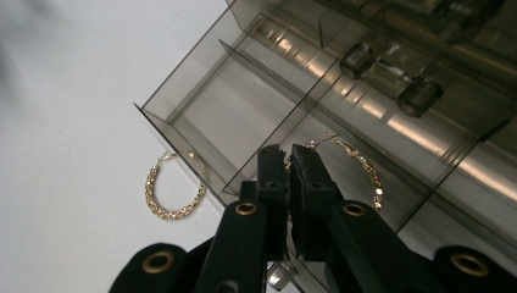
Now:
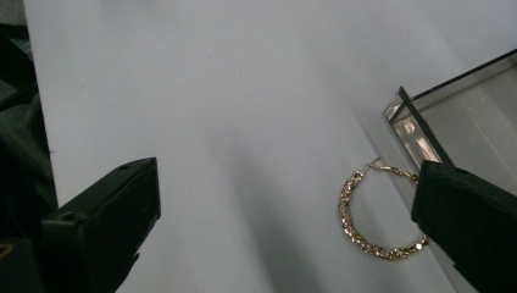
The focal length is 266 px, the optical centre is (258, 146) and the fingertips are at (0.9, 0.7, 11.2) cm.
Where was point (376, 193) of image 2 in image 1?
[168, 176]
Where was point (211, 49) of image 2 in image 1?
[63, 126]
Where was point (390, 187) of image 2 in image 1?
[177, 168]
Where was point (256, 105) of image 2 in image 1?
[92, 151]
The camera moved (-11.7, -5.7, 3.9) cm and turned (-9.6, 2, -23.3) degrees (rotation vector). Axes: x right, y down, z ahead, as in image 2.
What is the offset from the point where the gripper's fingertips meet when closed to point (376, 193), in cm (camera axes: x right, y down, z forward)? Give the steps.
Match in image 1: (168, 176)
Lens distortion: small
With the camera's turn undone = (168, 176) rotated by (9.6, -2, 23.3) degrees = (162, 92)
Disparity in x = 162 − 376 = -214 px
Pixels from centre = 162 − 258 = -96 px
Depth = (focal length × move right − pixels from centre × move ahead) / disparity = (266 × (-11.7) − (-96) × 3.9) / (-214) = (-3112.2 − (-374.4)) / (-214) = -2737.8 / (-214) = 12.8 cm
Right of the camera = (x − centre x) × depth / focal length = (376 − 258) × 12.8 / 266 = 5.7 cm
Down from the camera = (y − centre y) × depth / focal length = (193 − 146) × 12.8 / 266 = 2.3 cm
From the fingertips = (right, down, depth) − fingertips = (5.7, 2.3, 12.8) − (0.9, 0.7, 11.2) = (4.8, 1.6, 1.6) cm
Between the fingers? no
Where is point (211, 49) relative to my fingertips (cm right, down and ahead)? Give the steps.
Match in image 1: (63, 126)
Lens distortion: small
With the camera's turn undone = (63, 126) rotated by (9.6, -2, 23.3) degrees = (73, -5)
Disparity in x = 73 − 211 = -138 px
Pixels from centre = 73 − 258 = -185 px
Depth = (focal length × move right − pixels from centre × move ahead) / disparity = (266 × (-11.7) − (-185) × 3.9) / (-138) = (-3112.2 − (-721.5)) / (-138) = -2390.7 / (-138) = 17.3 cm
Right of the camera = (x − centre x) × depth / focal length = (211 − 258) × 17.3 / 266 = -3.1 cm
Down from the camera = (y − centre y) × depth / focal length = (49 − 146) × 17.3 / 266 = -6.3 cm
From the fingertips = (right, down, depth) − fingertips = (-3.1, -6.3, 17.3) − (0.9, 0.7, 11.2) = (-4.0, -7.0, 6.1) cm
Between the fingers? no
